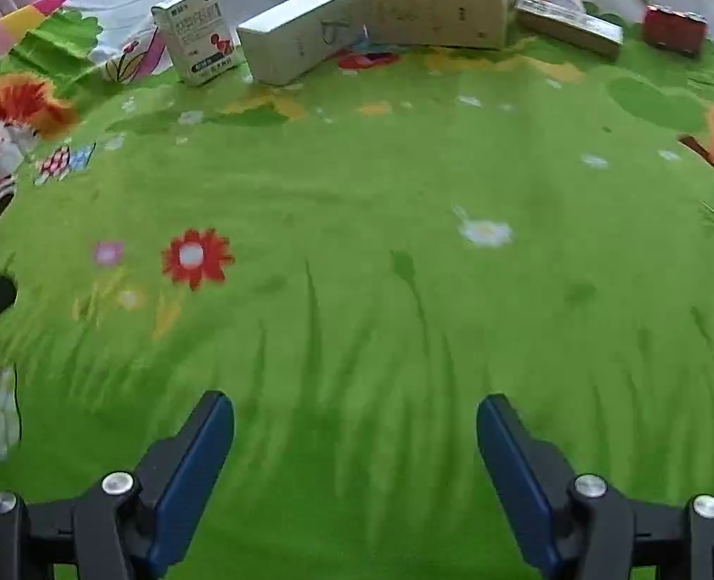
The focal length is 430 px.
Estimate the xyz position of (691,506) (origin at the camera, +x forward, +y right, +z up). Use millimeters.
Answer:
(60, 68, -45)

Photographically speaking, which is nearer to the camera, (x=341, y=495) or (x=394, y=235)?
(x=341, y=495)

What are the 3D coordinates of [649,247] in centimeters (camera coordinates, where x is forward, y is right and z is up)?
(15.1, 12.2, 1.7)

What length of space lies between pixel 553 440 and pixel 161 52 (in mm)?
413

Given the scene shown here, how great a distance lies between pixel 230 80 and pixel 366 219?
17.9 centimetres

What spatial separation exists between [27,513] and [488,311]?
149 millimetres

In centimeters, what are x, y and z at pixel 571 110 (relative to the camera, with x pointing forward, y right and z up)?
(20.3, 11.7, 9.8)

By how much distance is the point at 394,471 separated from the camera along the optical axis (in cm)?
12.5

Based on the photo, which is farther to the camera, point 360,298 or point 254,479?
point 360,298

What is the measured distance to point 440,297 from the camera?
6.11 inches

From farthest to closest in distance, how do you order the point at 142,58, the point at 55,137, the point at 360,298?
1. the point at 142,58
2. the point at 55,137
3. the point at 360,298

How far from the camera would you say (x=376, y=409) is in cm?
13.7

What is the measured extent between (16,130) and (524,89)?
40.4 cm

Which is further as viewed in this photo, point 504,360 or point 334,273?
point 334,273

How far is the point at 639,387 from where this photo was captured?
4.85 inches

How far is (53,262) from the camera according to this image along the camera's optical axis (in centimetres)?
20.5

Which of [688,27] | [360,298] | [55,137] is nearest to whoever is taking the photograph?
[360,298]

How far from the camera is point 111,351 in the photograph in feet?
0.546

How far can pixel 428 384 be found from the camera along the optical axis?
0.139m

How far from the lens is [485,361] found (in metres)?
0.140

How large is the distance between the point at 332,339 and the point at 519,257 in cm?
7.7

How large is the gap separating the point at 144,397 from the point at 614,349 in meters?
0.176

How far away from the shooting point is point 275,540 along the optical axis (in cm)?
11.9
